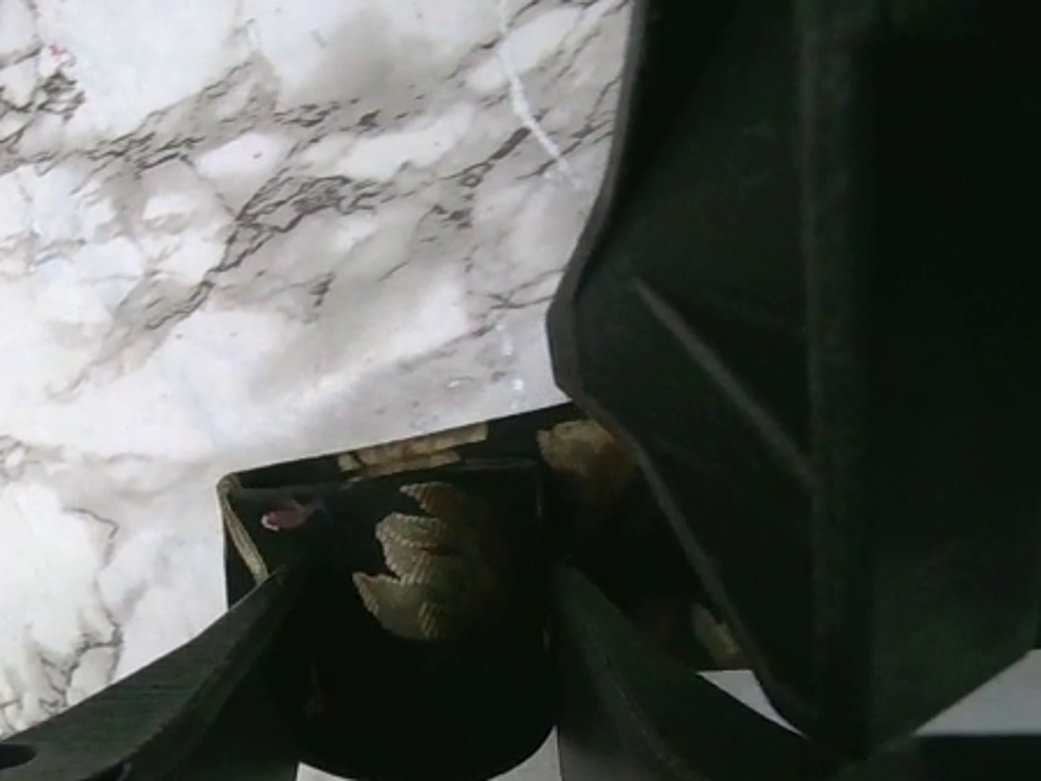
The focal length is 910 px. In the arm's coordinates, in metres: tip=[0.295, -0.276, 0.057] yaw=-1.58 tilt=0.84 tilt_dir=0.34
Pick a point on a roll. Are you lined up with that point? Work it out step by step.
Roll: pixel (420, 673)
Spot straight below the gripper: (431, 588)
Error right in the image ≈ 0.004 m
Error up in the image ≈ -0.010 m
Image right, in the arm's axes = (cos(yaw), sin(yaw)) = (cos(-1.58), sin(-1.58)) = (-0.009, -1.000)
Image up, in the arm's axes = (-sin(yaw), cos(yaw)) = (1.000, -0.009)
Move = error right * image right + error up * image up = 0.004 * (-0.009, -1.000) + (-0.010) * (1.000, -0.009) = (-0.010, -0.004) m
Target = tip + move = (0.295, -0.276) + (-0.010, -0.004) = (0.285, -0.280) m
Distance to move = sqrt((-0.010)^2 + (-0.004)^2) = 0.011 m
Lined up (within 0.02 m)? 0.011 < 0.02, so yes
